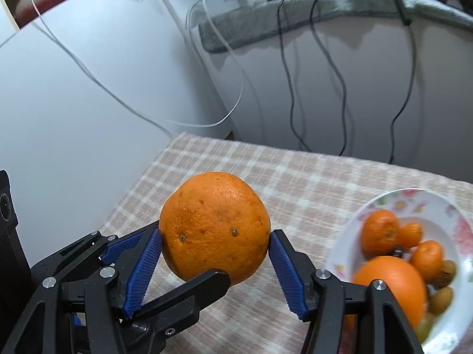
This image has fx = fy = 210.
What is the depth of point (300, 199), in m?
0.231
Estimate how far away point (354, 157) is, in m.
0.419
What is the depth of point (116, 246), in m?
0.133
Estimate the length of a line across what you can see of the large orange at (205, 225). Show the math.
True span: about 6.6 cm
Endpoints: (159, 222), (270, 231)
Span in pixels = sqrt((270 - 159)^2 + (231 - 222)^2) = 111 px
